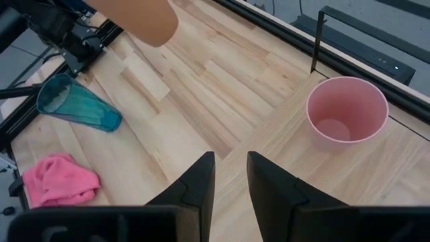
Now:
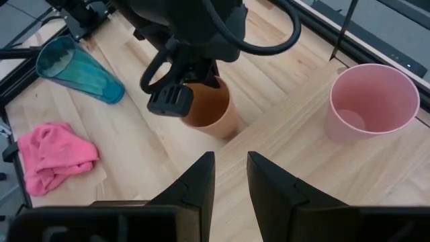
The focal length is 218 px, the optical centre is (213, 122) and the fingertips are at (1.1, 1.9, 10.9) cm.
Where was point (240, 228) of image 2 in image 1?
out of view
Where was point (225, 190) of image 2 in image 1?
[225, 205]
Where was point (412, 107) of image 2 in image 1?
[383, 114]
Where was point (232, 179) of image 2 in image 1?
[230, 193]
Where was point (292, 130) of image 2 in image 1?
[282, 143]
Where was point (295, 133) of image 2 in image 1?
[285, 145]
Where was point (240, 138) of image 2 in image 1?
[234, 154]
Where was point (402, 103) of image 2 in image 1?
[374, 111]
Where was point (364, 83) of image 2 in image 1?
[339, 93]
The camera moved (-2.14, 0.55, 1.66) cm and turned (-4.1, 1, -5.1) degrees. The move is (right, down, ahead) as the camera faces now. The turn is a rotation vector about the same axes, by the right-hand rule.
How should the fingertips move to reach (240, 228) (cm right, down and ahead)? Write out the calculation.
Same point in image 1: out of view, so can't triangulate
Depth by eye ≈ 32.2 cm
Right of the camera = (x - centre x) * depth / focal length = (240 - 213) * 32.2 / 218 = 4.0 cm
Down from the camera = (y - centre y) * depth / focal length = (228 - 122) * 32.2 / 218 = 15.7 cm
Offset = (right, down, depth) - fingertips = (4.0, 15.7, 32.2) - (1.1, 1.9, 10.9) = (2.9, 13.8, 21.3) cm
Between the fingers? no
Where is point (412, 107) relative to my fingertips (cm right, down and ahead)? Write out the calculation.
Same point in image 1: (383, 114)
Lens distortion: small
Corrected for the turn = (383, 114) rotated by (4.1, -1, 5.1) degrees = (378, 113)
Shift in x = 378 - 412 = -34 px
Pixels from centre = 378 - 213 = 165 px
Depth = (focal length * move right - pixels from centre * move ahead) / shift = (218 * (-2.14) - 165 * 1.66) / (-34) = (-466.52 - 273.9) / (-34) = -740.42 / (-34) = 21.8 cm
Right of the camera ≈ 20.2 cm
Down from the camera ≈ -1.5 cm
Offset = (right, down, depth) - fingertips = (20.2, -1.5, 21.8) - (1.1, 1.9, 10.9) = (19.1, -3.4, 10.9) cm
Between the fingers? no
